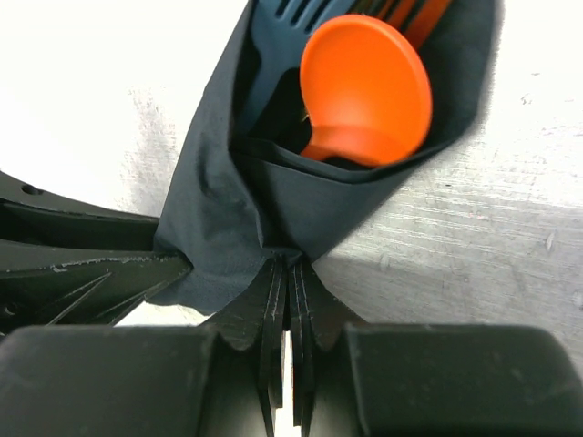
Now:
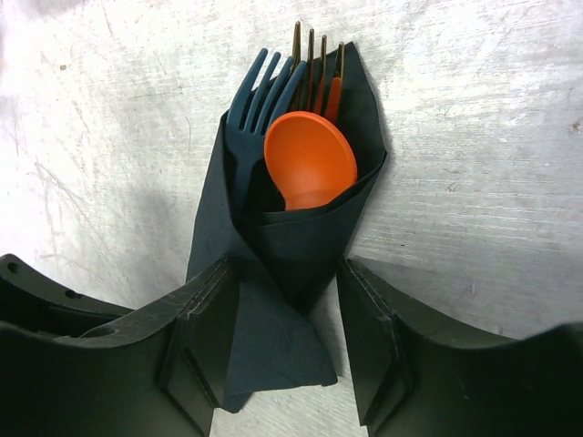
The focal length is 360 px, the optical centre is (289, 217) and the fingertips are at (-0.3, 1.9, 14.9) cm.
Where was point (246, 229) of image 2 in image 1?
[248, 160]
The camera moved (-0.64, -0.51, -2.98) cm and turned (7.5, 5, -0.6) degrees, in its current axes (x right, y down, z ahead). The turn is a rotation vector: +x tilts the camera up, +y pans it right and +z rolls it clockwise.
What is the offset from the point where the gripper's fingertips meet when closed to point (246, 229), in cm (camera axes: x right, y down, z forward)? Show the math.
In image 1: (248, 160)
Lens distortion: small
Corrected for the turn = (248, 160) rotated by (-7.5, -5, 0.6) degrees = (217, 207)
Parallax in x = 217 - 246 = -29 px
Pixels from centre = 217 - 289 = -72 px
Depth = (focal length × move right - pixels from centre × move ahead) / parallax = (360 × (-0.64) - (-72) × (-2.98)) / (-29) = (-230.4 - 214.56) / (-29) = -444.96 / (-29) = 15.3 cm
Right of the camera = (x - centre x) × depth / focal length = (246 - 289) × 15.3 / 360 = -1.8 cm
Down from the camera = (y - centre y) × depth / focal length = (229 - 217) × 15.3 / 360 = 0.5 cm
Offset = (right, down, depth) - fingertips = (-1.8, 0.5, 15.3) - (-0.3, 1.9, 14.9) = (-1.5, -1.4, 0.4) cm
Between the fingers? maybe
